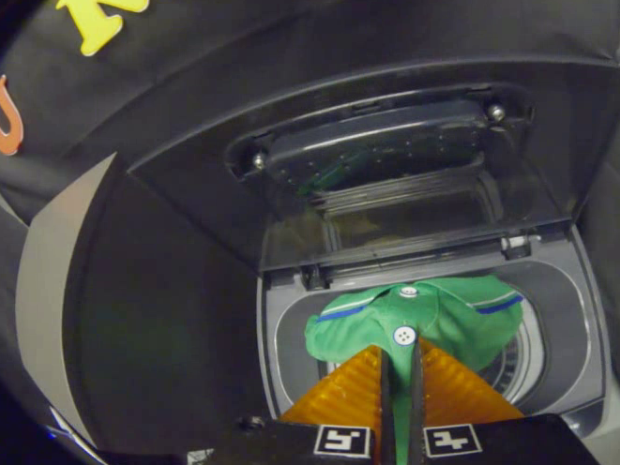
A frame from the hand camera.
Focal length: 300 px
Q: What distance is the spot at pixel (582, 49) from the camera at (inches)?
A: About 10.6 inches from the camera.
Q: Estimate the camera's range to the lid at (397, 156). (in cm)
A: 19.4 centimetres.
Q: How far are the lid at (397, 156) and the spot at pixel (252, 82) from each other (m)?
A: Just about 0.470 metres.
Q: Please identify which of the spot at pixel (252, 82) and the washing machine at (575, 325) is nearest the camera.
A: It's the washing machine at (575, 325).
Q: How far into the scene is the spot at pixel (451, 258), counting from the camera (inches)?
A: Roughly 11.8 inches.
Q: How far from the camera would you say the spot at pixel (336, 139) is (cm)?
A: 18.6 centimetres or so.
